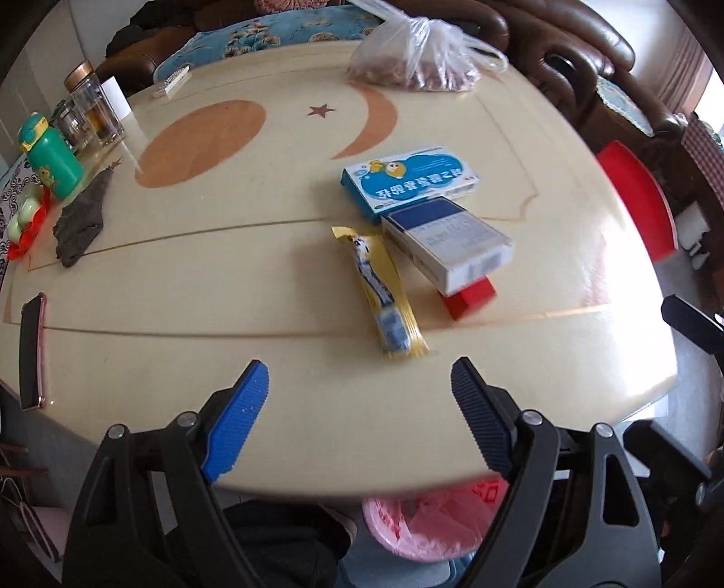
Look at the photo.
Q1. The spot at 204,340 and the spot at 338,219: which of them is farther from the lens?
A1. the spot at 338,219

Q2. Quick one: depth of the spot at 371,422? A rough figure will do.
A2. 172 millimetres

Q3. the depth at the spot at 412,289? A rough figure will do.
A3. 210 millimetres

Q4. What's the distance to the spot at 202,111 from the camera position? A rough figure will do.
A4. 323 millimetres

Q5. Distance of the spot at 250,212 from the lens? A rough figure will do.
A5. 236 millimetres

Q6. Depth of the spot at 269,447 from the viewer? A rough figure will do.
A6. 162 millimetres

